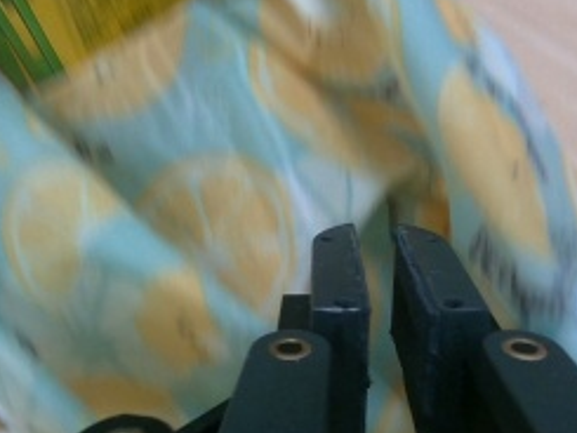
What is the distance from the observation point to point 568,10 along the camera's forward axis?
0.818ft

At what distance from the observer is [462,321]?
73mm

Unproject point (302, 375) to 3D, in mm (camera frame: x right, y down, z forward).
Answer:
(2, 20, 63)

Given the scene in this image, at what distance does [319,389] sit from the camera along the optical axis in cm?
6.0

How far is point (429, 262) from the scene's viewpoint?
8.9cm

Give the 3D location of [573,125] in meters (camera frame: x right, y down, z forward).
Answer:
(0.115, -0.037, 0.199)

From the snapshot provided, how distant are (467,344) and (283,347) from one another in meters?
0.03

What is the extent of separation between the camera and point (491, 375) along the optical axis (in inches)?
2.46

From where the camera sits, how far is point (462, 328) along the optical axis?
7.3 cm

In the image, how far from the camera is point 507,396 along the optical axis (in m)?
0.06

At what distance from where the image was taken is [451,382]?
7.4 cm

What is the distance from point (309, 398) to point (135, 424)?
20 millimetres

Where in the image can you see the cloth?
(128, 210)
